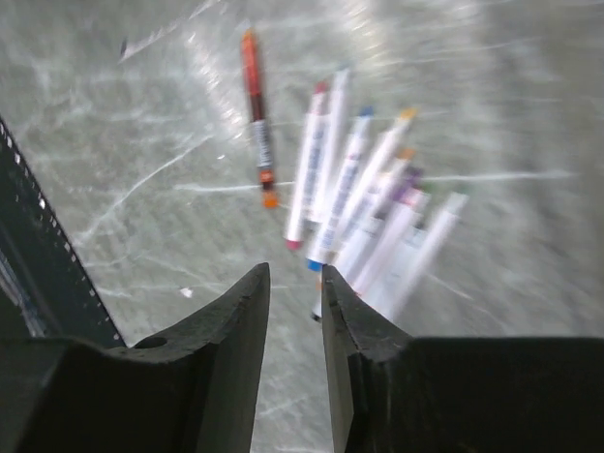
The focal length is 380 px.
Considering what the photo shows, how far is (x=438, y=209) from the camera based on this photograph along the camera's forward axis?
10.01 inches

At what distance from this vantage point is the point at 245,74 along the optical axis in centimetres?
25.6

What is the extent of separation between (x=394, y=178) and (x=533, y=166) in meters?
0.088

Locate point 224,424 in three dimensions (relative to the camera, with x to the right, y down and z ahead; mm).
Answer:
(-15, 39, 75)

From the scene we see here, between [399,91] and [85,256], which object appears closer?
[399,91]

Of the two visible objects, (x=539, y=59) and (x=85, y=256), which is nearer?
(x=539, y=59)

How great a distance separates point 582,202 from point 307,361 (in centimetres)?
21.9

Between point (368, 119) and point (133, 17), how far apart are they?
6.93 inches

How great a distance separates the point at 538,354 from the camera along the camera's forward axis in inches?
1.29

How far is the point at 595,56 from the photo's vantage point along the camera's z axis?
0.731 feet

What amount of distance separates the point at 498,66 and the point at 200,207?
0.719 ft

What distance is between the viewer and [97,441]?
38 millimetres

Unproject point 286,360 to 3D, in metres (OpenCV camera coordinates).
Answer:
(-0.012, 0.104, 0.294)

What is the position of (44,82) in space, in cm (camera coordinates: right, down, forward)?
(-19.0, -10.6, 28.0)

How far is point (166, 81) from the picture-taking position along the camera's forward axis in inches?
10.47

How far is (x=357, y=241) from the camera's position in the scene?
257mm

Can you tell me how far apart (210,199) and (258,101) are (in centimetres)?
7.8

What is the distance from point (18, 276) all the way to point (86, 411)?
35.2 centimetres

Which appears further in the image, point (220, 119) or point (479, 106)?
point (220, 119)

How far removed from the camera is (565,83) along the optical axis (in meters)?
0.228

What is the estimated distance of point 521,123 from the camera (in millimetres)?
236
